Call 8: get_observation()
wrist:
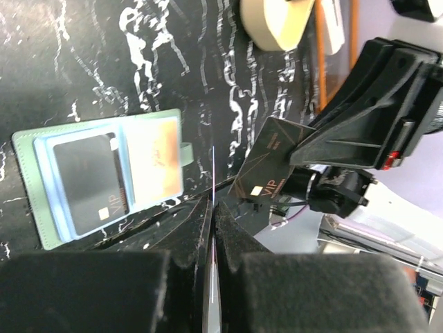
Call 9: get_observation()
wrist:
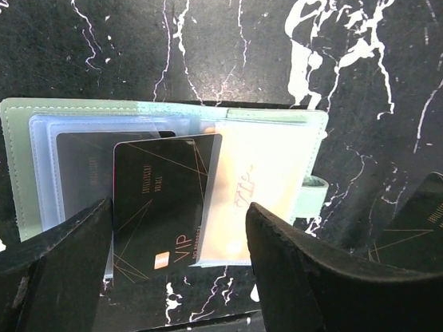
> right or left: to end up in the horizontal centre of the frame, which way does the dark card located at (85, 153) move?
Right.
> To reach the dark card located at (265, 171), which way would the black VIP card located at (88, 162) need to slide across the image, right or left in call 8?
Right.
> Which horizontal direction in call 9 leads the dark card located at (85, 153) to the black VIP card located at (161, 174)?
Right.
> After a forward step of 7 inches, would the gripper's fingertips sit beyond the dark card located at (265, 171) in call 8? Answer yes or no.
Yes.
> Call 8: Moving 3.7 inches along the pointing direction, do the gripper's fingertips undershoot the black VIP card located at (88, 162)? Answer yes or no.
No.
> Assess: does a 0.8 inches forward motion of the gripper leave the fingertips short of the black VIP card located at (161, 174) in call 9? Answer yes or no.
No.
